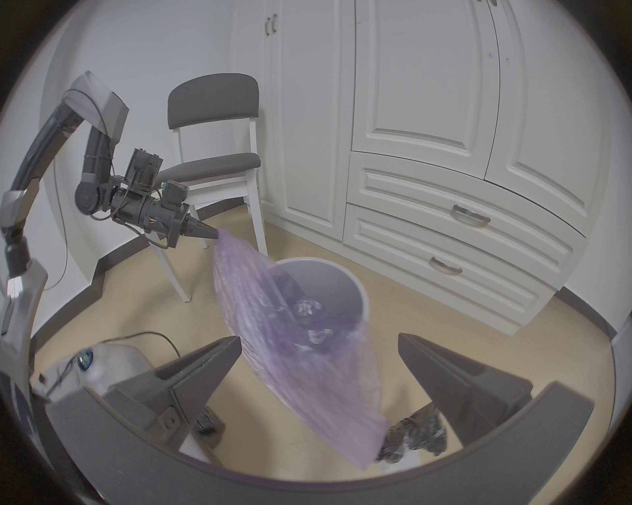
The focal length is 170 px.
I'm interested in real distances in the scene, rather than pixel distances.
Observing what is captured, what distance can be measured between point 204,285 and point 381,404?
716 mm

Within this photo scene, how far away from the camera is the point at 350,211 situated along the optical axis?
2.041ft

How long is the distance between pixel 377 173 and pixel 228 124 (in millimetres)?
956

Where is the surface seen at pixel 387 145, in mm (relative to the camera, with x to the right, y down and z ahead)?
(209, -314, 423)

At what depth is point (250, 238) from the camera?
0.905m

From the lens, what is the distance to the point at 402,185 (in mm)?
453

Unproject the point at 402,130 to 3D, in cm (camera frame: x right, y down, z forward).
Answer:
(24.0, -33.9, 37.6)

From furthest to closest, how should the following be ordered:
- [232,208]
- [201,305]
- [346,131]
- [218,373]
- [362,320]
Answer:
1. [232,208]
2. [201,305]
3. [346,131]
4. [362,320]
5. [218,373]

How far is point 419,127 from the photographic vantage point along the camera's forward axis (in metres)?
0.345

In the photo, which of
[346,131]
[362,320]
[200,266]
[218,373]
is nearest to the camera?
[218,373]

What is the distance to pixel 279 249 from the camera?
821 millimetres

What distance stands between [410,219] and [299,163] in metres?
0.484

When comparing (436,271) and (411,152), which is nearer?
(411,152)

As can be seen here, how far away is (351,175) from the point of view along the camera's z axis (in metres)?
0.547

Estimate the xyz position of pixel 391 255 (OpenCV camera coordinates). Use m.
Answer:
(0.279, 0.010, 0.594)

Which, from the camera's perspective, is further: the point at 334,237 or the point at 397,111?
the point at 334,237

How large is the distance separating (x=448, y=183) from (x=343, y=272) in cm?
37.1

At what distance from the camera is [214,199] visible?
388 millimetres

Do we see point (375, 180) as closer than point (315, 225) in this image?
Yes

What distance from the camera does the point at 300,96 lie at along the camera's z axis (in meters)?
0.500

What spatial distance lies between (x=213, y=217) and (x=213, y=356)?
1.346 m

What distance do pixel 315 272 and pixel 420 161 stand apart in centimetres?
41.2

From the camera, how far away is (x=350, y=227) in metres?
0.657
